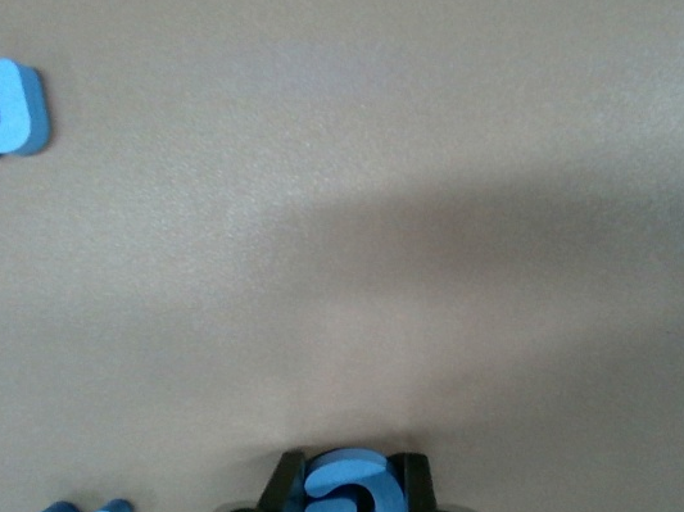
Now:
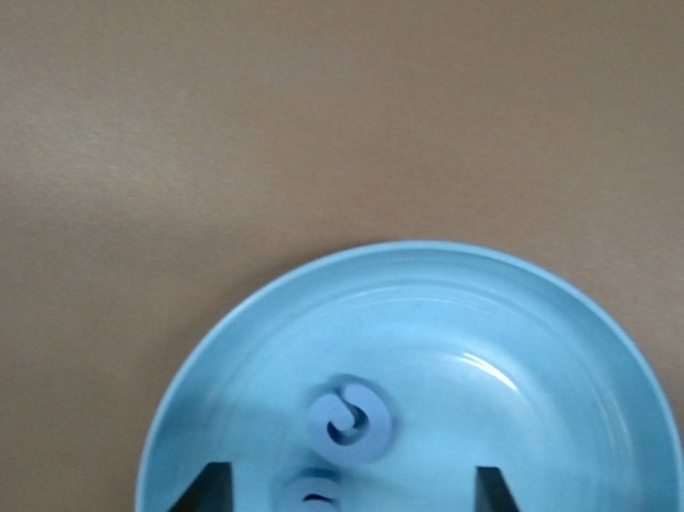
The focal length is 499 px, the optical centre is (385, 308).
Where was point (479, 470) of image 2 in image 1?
on the gripper
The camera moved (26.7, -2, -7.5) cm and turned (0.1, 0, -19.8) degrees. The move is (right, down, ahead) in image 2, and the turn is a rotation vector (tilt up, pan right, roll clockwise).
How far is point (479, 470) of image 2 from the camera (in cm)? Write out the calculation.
Match in image 1: it moves with the camera, so can't triangulate
Estimated depth ≈ 15.0 cm
